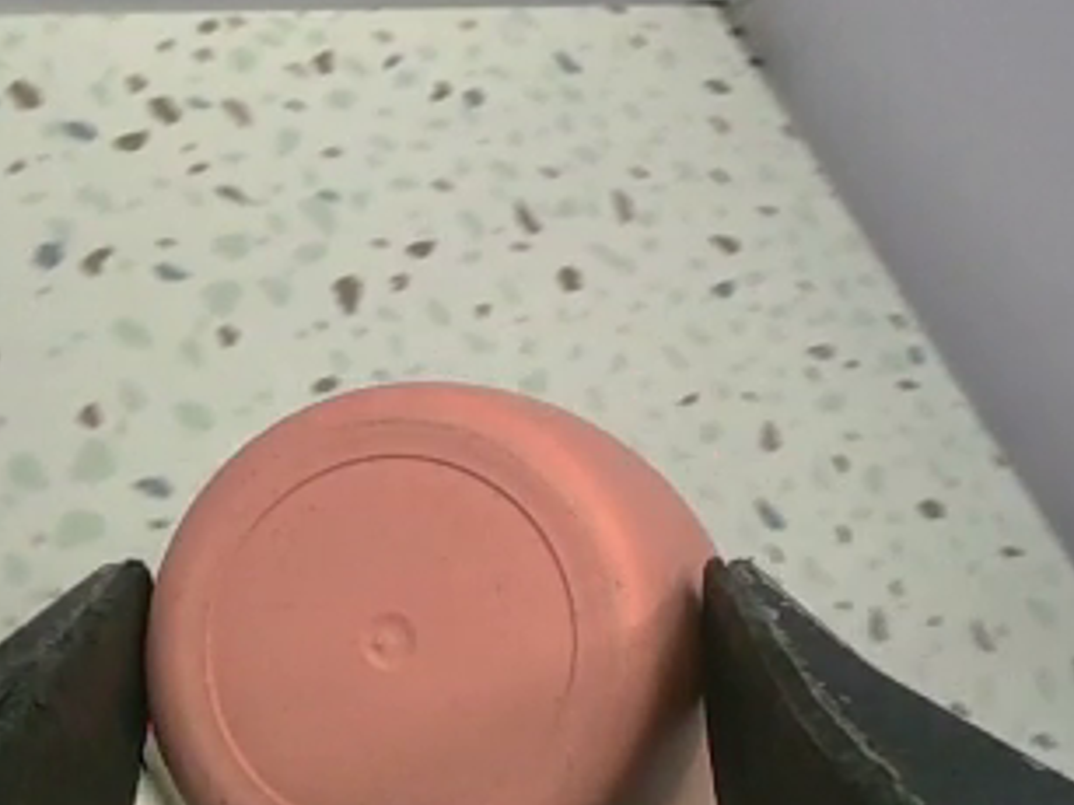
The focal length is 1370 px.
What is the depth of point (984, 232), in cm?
91.8
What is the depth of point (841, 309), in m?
0.876
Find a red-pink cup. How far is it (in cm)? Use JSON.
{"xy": [425, 642], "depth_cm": 13.4}
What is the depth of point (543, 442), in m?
0.140
